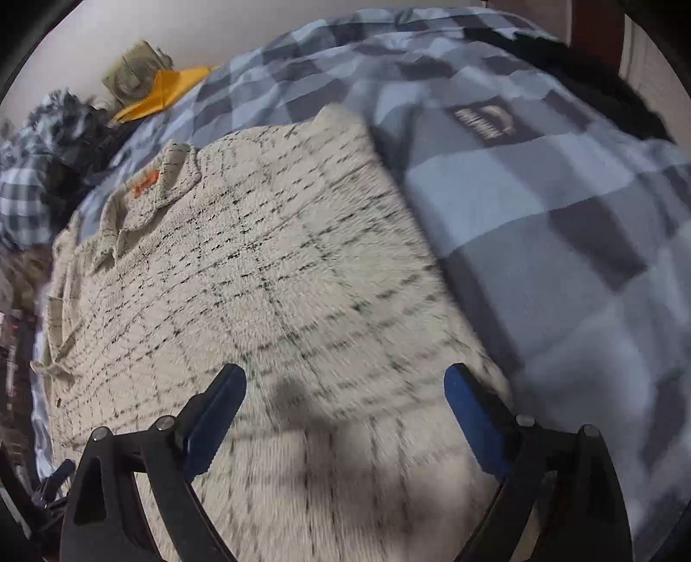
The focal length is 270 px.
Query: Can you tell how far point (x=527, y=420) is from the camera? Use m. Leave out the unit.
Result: 0.07
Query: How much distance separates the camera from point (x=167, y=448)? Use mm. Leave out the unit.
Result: 55
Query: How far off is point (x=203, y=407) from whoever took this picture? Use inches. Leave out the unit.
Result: 3
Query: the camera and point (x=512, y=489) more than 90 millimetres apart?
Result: no
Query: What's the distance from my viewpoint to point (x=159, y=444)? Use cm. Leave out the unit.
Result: 6
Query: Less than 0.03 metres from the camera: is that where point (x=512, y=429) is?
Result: no
